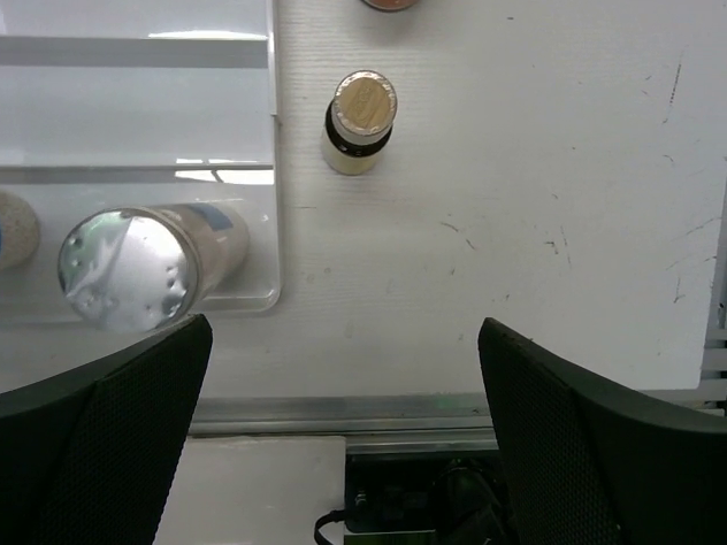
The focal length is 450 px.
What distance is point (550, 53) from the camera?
0.343 m

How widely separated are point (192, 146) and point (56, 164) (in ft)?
0.325

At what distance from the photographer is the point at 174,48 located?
32.0cm

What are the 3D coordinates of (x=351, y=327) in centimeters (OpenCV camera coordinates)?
(-1.0, 4.4, 36.6)

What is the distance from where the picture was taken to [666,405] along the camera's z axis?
0.268 ft

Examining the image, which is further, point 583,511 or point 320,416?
point 320,416

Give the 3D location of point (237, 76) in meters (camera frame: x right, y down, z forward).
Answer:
(-0.092, -0.142, 0.327)

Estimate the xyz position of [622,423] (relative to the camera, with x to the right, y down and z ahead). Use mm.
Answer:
(40, 23, 69)

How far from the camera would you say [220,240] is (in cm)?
25.7

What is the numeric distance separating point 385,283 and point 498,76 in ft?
0.593

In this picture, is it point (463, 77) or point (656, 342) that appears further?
point (656, 342)

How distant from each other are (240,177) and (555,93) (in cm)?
24.9

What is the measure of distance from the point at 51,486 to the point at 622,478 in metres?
0.092

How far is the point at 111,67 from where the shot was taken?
0.319 meters

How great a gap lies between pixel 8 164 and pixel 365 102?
289mm

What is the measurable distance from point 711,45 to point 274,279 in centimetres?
38.6

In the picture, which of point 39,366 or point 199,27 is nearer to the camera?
point 199,27

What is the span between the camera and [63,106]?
0.320m

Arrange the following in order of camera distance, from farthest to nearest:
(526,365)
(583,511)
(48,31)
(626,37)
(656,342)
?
(656,342)
(626,37)
(48,31)
(526,365)
(583,511)

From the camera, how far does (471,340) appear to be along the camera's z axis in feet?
1.230

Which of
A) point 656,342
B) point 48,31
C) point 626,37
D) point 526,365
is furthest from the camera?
point 656,342

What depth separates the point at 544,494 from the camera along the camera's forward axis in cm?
9.6

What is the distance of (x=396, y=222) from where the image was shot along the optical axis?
1.166 feet
